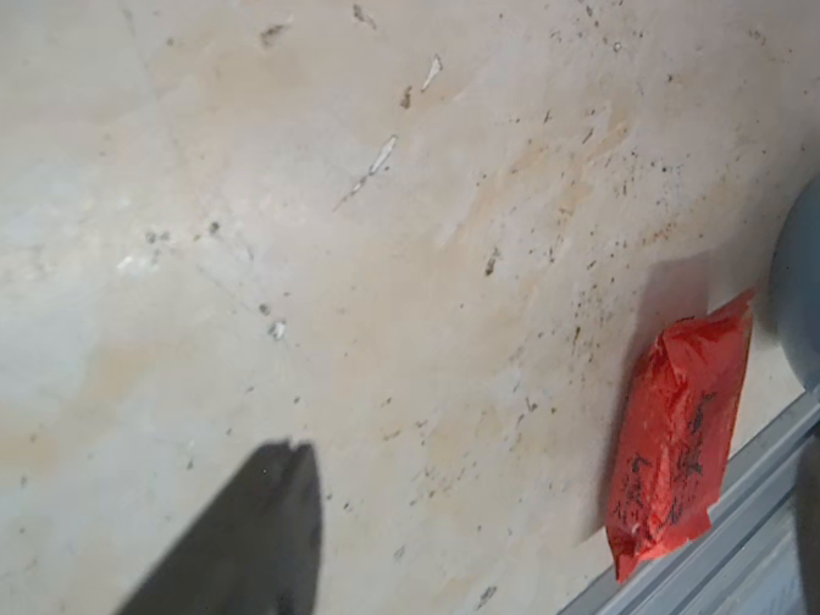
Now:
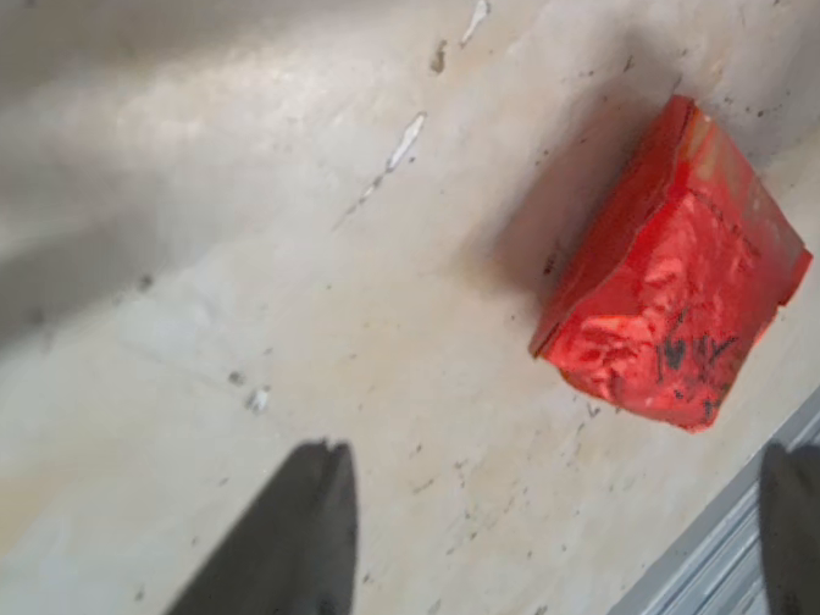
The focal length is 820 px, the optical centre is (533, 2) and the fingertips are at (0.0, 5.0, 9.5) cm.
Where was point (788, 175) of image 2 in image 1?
[697, 225]
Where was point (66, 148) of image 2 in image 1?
[179, 132]
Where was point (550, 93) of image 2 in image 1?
[487, 131]
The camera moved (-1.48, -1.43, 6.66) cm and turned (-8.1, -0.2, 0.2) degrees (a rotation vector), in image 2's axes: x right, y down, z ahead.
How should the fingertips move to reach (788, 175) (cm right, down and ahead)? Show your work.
Same point in image 1: (697, 225)
Lens distortion: small
Without the rotation = (697, 225) rotated by (8.1, 0.2, -0.2) degrees = (696, 104)
Shift in x = 696 - 788 = -92 px
Pixels from centre = 696 - 533 = 163 px
Depth = (focal length * move right - pixels from centre * move ahead) / shift = (820 * (-1.48) - 163 * 6.66) / (-92) = (-1213.6 - 1085.58) / (-92) = -2299.18 / (-92) = 25.0 cm
Right of the camera ~ 7.7 cm
Down from the camera ~ 4.9 cm
Offset = (right, down, depth) - fingertips = (7.7, 4.9, 25.0) - (0.0, 5.0, 9.5) = (7.7, -0.1, 15.5) cm
If I closed now, would that point be between the fingertips? no
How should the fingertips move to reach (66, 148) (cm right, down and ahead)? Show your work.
Same point in image 1: (179, 132)
Lens distortion: small
Without the rotation = (179, 132) rotated by (8.1, 0.2, -0.2) degrees = (187, 16)
Shift in y = 16 - 148 = -132 px
Pixels from centre = 16 - 2 = 14 px
Depth = (focal length * move down - pixels from centre * move ahead) / shift = (820 * (-1.43) - 14 * 6.66) / (-132) = (-1172.6 - 93.24) / (-132) = -1265.84 / (-132) = 9.6 cm
Right of the camera = (x - centre x) * depth / focal length = (66 - 533) * 9.6 / 820 = -5.5 cm
Down from the camera = (y - centre y) * depth / focal length = (148 - 2) * 9.6 / 820 = 1.7 cm
Offset = (right, down, depth) - fingertips = (-5.5, 1.7, 9.6) - (0.0, 5.0, 9.5) = (-5.5, -3.3, 0.1) cm
If I closed now, would that point be between the fingertips? no
